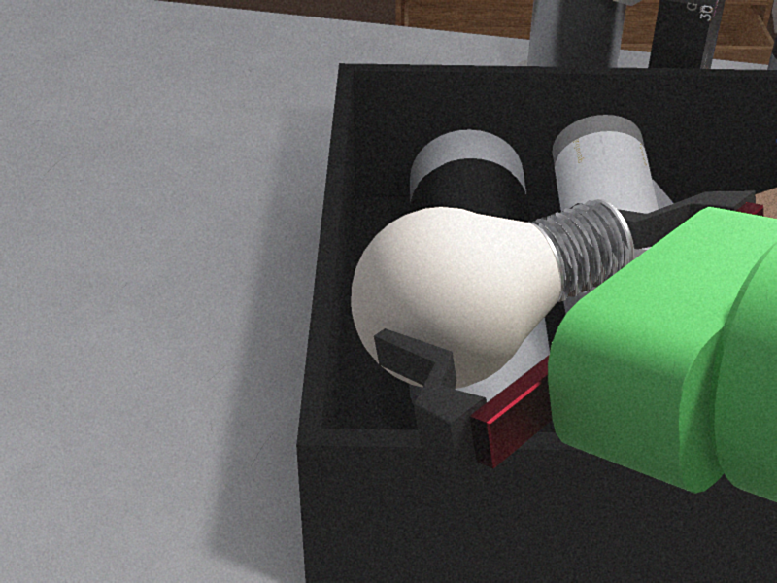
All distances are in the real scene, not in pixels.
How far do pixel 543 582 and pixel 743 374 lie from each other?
395 mm

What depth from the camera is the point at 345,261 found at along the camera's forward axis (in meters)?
0.76

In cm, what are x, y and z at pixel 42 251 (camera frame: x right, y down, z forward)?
(-27.1, -3.2, 84.9)

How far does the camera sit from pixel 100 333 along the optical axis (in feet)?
2.54

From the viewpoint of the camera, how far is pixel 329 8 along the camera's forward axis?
297.2 centimetres

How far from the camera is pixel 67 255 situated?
845 mm

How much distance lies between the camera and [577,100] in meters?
0.84

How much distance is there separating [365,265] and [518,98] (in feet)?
1.89

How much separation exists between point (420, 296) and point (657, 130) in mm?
625

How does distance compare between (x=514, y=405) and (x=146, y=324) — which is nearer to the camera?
(x=514, y=405)

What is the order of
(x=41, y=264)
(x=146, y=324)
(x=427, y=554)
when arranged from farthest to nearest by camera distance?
(x=41, y=264), (x=146, y=324), (x=427, y=554)

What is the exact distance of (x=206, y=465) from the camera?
2.223 ft

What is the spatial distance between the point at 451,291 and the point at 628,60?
88.6 centimetres

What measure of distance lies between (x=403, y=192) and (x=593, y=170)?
0.817 feet

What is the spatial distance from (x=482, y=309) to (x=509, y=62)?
0.85m

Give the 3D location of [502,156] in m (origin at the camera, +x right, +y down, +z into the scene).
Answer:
(0.084, -0.099, 0.797)

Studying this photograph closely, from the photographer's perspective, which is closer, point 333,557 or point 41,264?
point 333,557

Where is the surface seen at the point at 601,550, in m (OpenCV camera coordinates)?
(0.114, 0.138, 0.578)

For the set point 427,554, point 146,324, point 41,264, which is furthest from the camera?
point 41,264

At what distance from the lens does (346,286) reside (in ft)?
2.55

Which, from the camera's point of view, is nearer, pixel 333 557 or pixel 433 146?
pixel 333 557

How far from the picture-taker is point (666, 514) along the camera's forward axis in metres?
0.56

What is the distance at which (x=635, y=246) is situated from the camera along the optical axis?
0.33m
